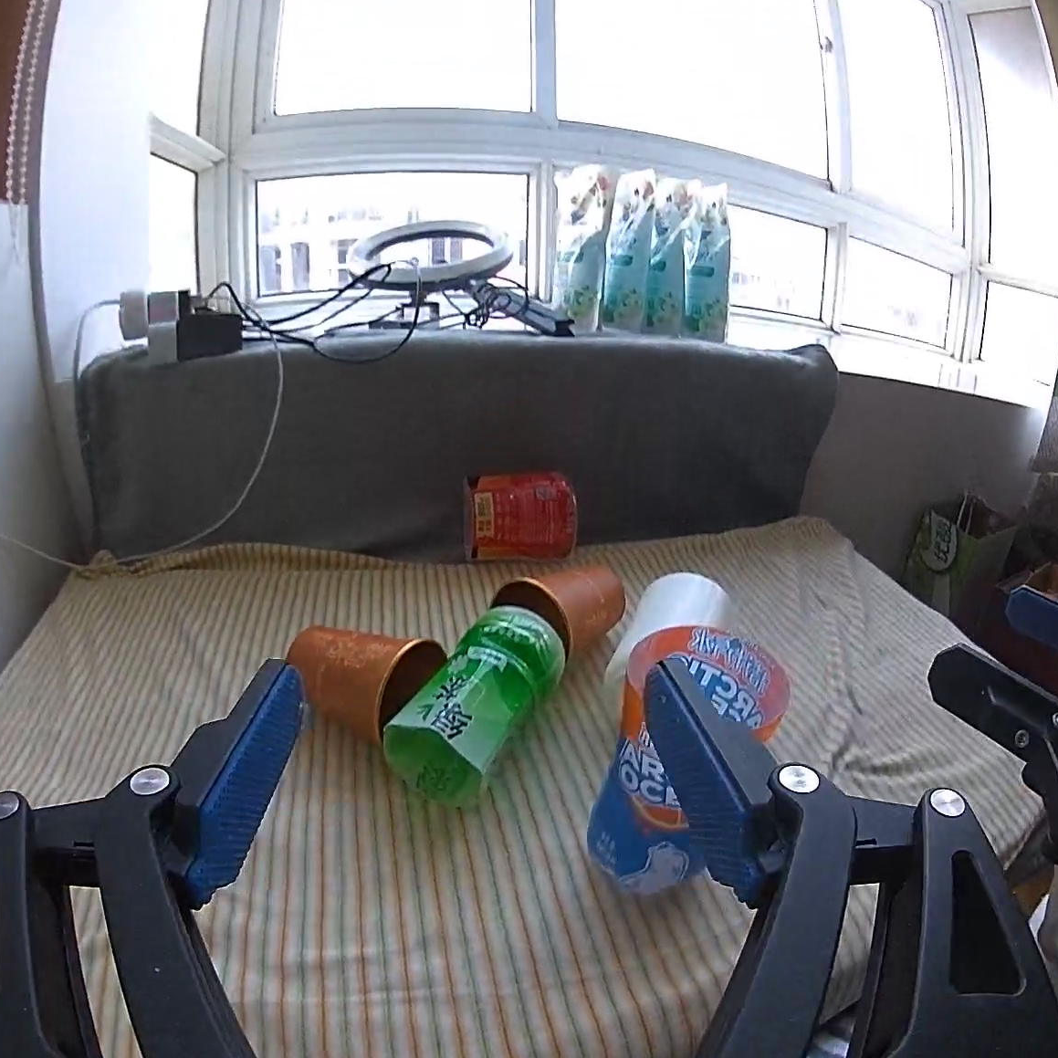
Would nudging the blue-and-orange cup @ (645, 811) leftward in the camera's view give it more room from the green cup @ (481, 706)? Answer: No
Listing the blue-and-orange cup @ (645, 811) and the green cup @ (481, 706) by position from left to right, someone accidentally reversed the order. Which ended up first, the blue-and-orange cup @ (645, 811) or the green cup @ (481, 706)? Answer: The blue-and-orange cup
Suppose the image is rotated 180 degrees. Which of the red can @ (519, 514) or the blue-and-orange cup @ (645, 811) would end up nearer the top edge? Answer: The blue-and-orange cup
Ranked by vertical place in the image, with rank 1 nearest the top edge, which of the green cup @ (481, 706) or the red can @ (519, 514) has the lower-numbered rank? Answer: The red can
